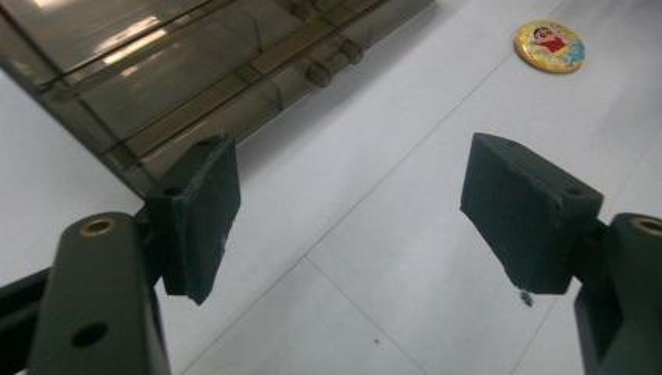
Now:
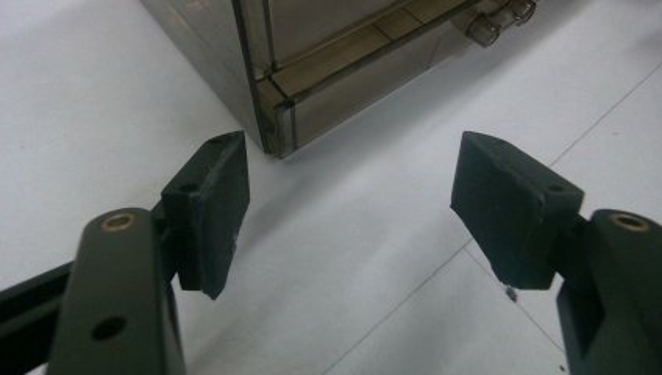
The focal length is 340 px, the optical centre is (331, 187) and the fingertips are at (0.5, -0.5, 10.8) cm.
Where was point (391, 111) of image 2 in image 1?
[252, 149]
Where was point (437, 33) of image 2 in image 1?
[277, 83]
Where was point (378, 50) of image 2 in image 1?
[229, 100]
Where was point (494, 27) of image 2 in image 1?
[326, 72]
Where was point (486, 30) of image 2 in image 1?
[320, 74]
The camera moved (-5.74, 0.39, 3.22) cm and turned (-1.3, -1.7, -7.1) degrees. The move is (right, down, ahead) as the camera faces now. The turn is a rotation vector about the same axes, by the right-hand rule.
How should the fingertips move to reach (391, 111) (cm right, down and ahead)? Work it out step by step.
Match in image 1: (252, 149)
Lens distortion: small
Corrected for the turn = (252, 149) rotated by (1.3, 1.7, 7.1) degrees = (268, 133)
Parallax in x = 268 - 391 = -123 px
Pixels from centre = 268 - 331 = -63 px
Depth = (focal length × move right - pixels from centre × move ahead) / parallax = (340 × (-5.74) - (-63) × 3.22) / (-123) = (-1951.6 - (-202.86)) / (-123) = -1748.74 / (-123) = 14.2 cm
Right of the camera = (x - centre x) × depth / focal length = (391 - 331) × 14.2 / 340 = 2.5 cm
Down from the camera = (y - centre y) × depth / focal length = (111 - 187) × 14.2 / 340 = -3.2 cm
Offset = (right, down, depth) - fingertips = (2.5, -3.2, 14.2) - (0.5, -0.5, 10.8) = (2.0, -2.7, 3.4) cm
Would the fingertips close on that exact spot? no
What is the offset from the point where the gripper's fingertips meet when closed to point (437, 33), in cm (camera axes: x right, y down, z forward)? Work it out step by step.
Match in image 1: (277, 83)
Lens distortion: small
Corrected for the turn = (277, 83) rotated by (1.3, 1.7, 7.1) degrees = (301, 70)
Parallax in x = 301 - 437 = -136 px
Pixels from centre = 301 - 331 = -30 px
Depth = (focal length × move right - pixels from centre × move ahead) / parallax = (340 × (-5.74) - (-30) × 3.22) / (-136) = (-1951.6 - (-96.6)) / (-136) = -1855 / (-136) = 13.6 cm
Right of the camera = (x - centre x) × depth / focal length = (437 - 331) × 13.6 / 340 = 4.2 cm
Down from the camera = (y - centre y) × depth / focal length = (33 - 187) × 13.6 / 340 = -6.2 cm
Offset = (right, down, depth) - fingertips = (4.2, -6.2, 13.6) - (0.5, -0.5, 10.8) = (3.7, -5.7, 2.8) cm
Would the fingertips close on that exact spot? no
